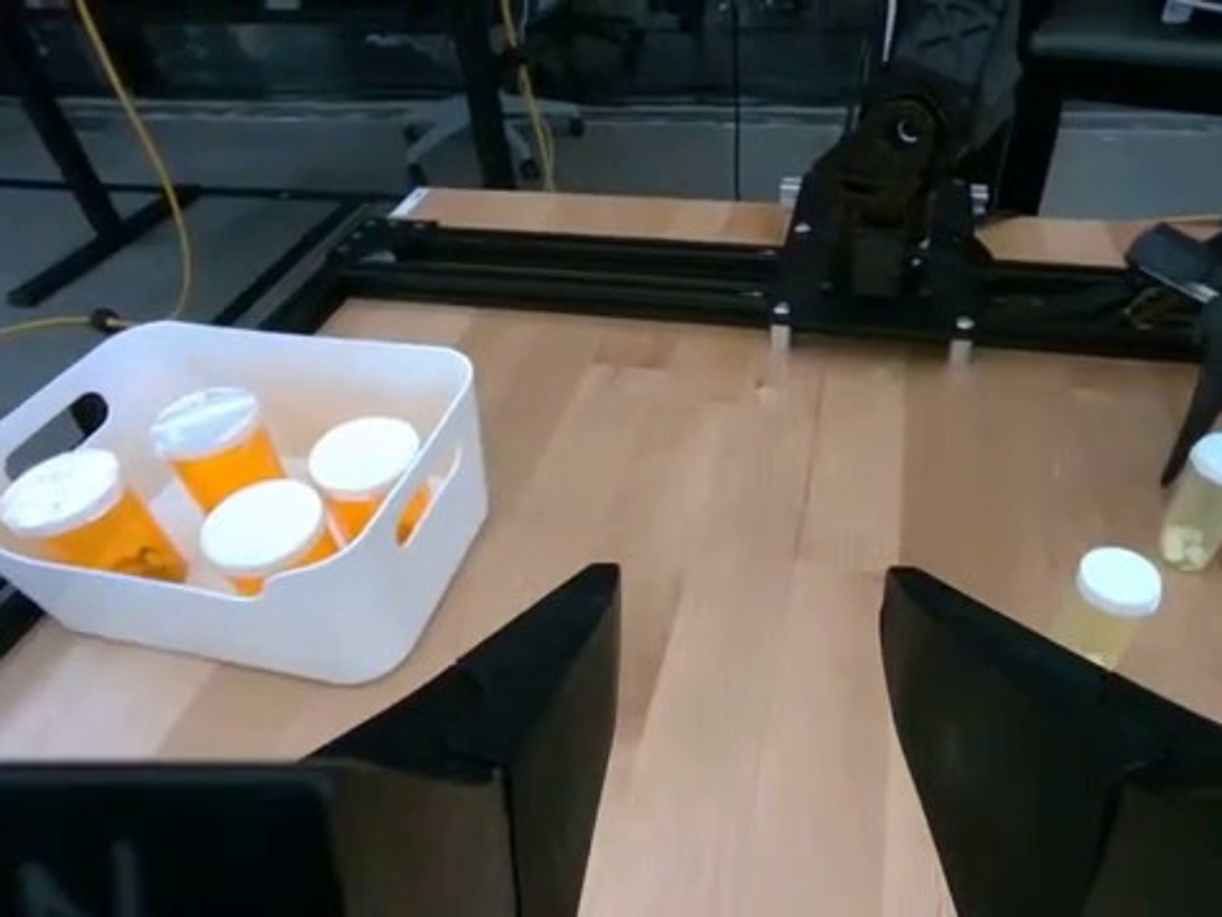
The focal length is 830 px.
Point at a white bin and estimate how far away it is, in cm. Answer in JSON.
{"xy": [334, 620], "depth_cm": 30.9}
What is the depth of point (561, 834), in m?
0.076
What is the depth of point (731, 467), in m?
0.430
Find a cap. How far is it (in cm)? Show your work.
Position in the image: (1121, 587)
Edge pixels: (1078, 583), (1159, 583)
Span in pixels = 1159 − 1078 = 81 px
Real span ≈ 2.8 cm
Depth = focal length × real span ÷ span in pixels = 830 × 2.8 ÷ 81 = 28.7 cm
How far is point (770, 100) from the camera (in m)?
3.183
